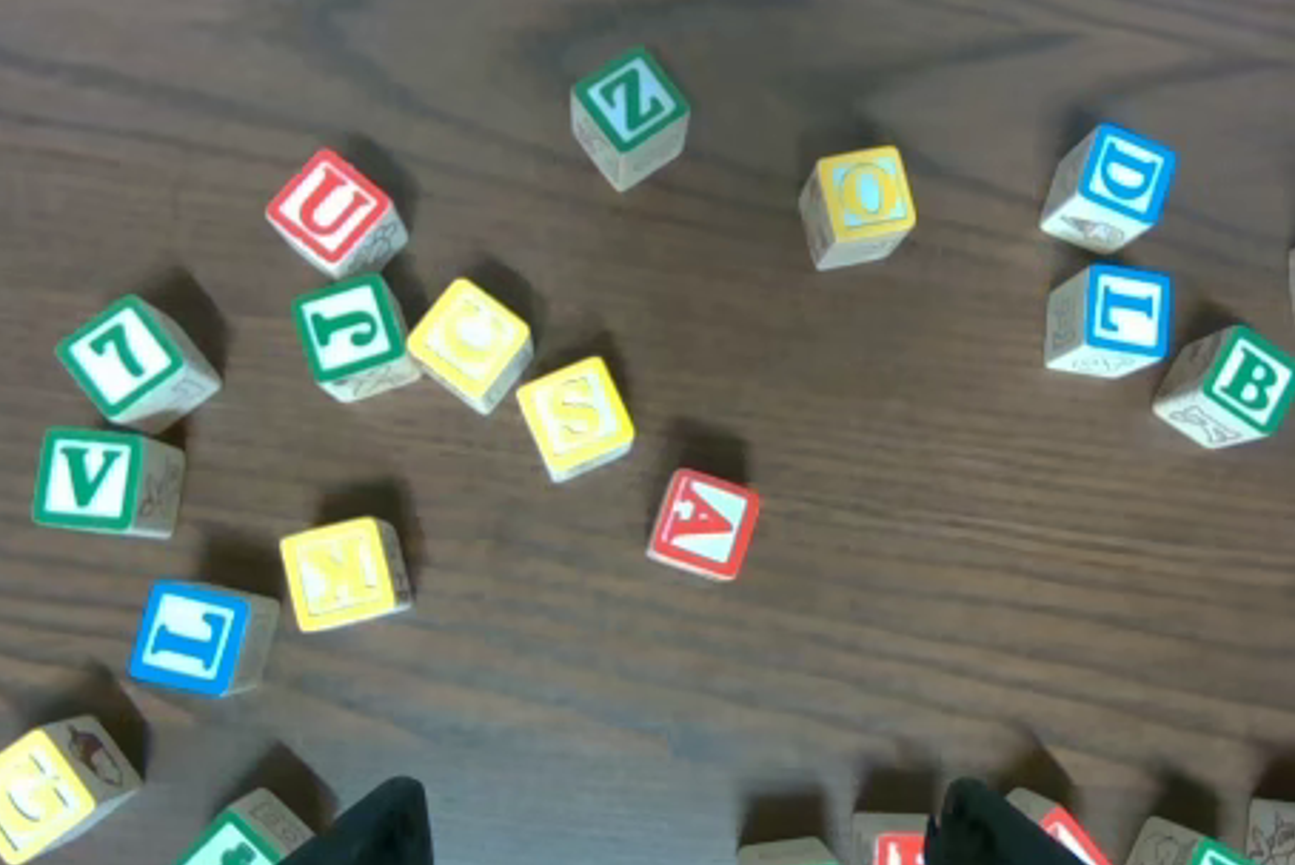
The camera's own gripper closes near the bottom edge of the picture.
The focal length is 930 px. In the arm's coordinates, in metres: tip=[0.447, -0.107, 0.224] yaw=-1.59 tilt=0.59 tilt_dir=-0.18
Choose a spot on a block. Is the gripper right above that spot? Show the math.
Block: at (631, 109)
Going straight down, the gripper lands at: (597, 687)
Offset right in the image: about 0.005 m
Offset up in the image: about 0.191 m
Image right, in the arm's axes = (cos(yaw), sin(yaw)) = (cos(-1.59), sin(-1.59)) = (-0.019, -1.000)
Image up, in the arm's axes = (-sin(yaw), cos(yaw)) = (1.000, -0.019)
Move = offset right * image right + offset up * image up = 0.005 * (-0.019, -1.000) + 0.191 * (1.000, -0.019) = (0.191, -0.009) m
New position = tip + move = (0.447, -0.107) + (0.191, -0.009) = (0.638, -0.116) m
Length of the move = sqrt(0.191^2 + (-0.009)^2) = 0.191 m
Lined up (within 0.02 m)? 0.191 >= 0.02, so no
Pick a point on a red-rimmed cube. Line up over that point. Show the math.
Red-rimmed cube: at (335, 218)
Going straight down, the gripper lands at: (597, 687)
Offset right in the image: about -0.090 m
Offset up in the image: about 0.149 m
Image right, in the arm's axes = (cos(yaw), sin(yaw)) = (cos(-1.59), sin(-1.59)) = (-0.019, -1.000)
Image up, in the arm's axes = (-sin(yaw), cos(yaw)) = (1.000, -0.019)
Move = offset right * image right + offset up * image up = -0.090 * (-0.019, -1.000) + 0.149 * (1.000, -0.019) = (0.151, 0.087) m
New position = tip + move = (0.447, -0.107) + (0.151, 0.087) = (0.598, -0.020) m
Length of the move = sqrt(0.151^2 + 0.087^2) = 0.174 m
Lined up before the move (within 0.02 m)? 0.174 >= 0.02, so no
